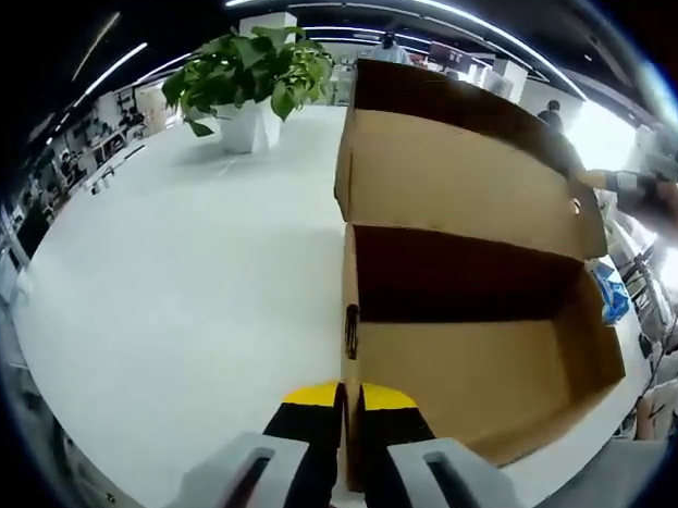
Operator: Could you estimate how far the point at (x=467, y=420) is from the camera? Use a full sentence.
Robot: As far as I can tell, the point at (x=467, y=420) is 0.130 m from the camera.
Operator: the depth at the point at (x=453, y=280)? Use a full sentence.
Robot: The camera sees the point at (x=453, y=280) at a depth of 0.178 m.
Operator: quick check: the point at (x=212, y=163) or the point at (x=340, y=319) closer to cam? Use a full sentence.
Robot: Depth-wise, of the point at (x=212, y=163) and the point at (x=340, y=319), the nearer is the point at (x=340, y=319).
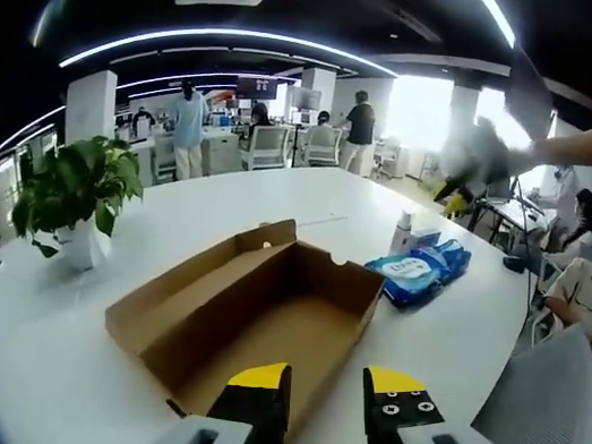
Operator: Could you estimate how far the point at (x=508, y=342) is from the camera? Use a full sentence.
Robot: As far as I can tell, the point at (x=508, y=342) is 0.269 m from the camera.
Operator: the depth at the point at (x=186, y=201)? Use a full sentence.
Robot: The camera sees the point at (x=186, y=201) at a depth of 0.760 m.
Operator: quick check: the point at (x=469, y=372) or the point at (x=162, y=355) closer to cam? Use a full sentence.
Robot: Depth-wise, of the point at (x=469, y=372) and the point at (x=162, y=355), the nearer is the point at (x=162, y=355).
